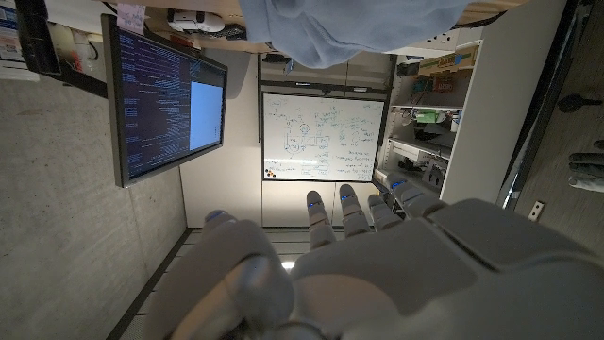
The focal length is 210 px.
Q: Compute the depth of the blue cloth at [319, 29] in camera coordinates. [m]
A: 0.208 meters
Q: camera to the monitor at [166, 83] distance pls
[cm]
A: 64.3 centimeters
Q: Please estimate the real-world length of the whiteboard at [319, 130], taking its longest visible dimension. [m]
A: 1.128 meters
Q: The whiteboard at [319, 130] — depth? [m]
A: 2.035 meters
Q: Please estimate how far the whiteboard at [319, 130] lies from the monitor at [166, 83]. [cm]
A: 151.8 centimeters
